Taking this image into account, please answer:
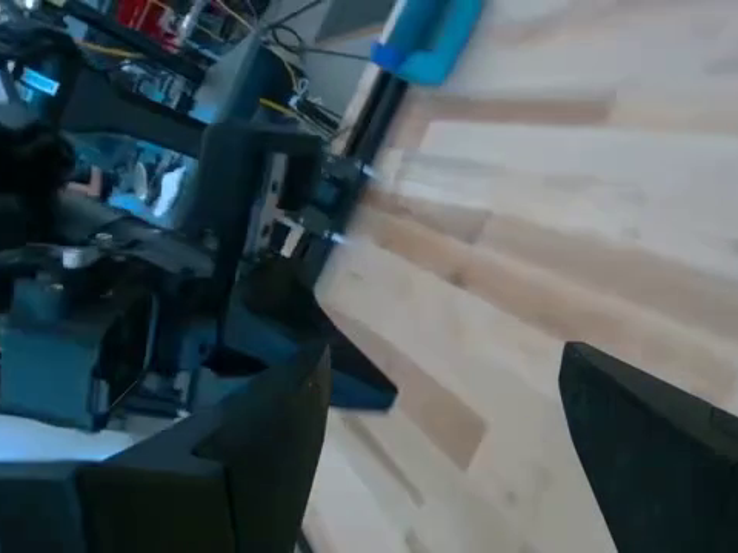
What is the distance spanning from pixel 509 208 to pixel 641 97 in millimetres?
143

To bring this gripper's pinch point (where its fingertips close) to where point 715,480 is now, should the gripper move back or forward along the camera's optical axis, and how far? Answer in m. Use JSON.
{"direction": "back", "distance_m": 0.050}

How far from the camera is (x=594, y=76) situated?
441 mm

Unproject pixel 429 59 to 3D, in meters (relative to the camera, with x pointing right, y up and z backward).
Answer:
(0.079, 0.279, -0.640)

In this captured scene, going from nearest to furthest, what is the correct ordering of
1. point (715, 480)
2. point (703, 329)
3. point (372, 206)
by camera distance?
point (715, 480) < point (703, 329) < point (372, 206)

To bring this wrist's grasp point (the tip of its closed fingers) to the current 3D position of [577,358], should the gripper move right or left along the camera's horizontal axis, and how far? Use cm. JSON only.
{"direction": "right", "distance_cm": 2.3}

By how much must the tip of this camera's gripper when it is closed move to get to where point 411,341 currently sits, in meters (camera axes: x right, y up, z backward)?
(0.028, -0.049, -0.419)

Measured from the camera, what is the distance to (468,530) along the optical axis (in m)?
0.39

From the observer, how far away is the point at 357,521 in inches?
19.67

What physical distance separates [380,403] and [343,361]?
2.4 cm

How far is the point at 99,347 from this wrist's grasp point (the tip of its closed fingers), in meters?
0.14

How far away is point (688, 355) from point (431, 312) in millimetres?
259

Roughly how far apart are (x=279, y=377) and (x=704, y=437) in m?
0.07

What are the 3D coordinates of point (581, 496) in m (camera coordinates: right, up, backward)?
(0.141, -0.146, -0.319)

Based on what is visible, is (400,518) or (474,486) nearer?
(474,486)

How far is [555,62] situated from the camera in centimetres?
49.2

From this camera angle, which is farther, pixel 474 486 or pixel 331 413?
pixel 331 413

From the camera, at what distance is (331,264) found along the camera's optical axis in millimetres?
749

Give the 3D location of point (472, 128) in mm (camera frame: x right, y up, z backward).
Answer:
(120, 171, -571)

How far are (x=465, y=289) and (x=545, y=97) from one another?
207 millimetres

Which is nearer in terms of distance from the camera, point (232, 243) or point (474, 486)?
point (232, 243)

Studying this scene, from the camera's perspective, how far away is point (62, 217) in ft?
0.81

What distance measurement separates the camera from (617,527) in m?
0.08

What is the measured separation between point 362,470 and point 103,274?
39.8 centimetres

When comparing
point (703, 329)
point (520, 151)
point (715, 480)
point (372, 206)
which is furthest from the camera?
point (372, 206)

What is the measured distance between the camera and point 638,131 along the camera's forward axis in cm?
38.1

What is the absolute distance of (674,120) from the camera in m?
0.36
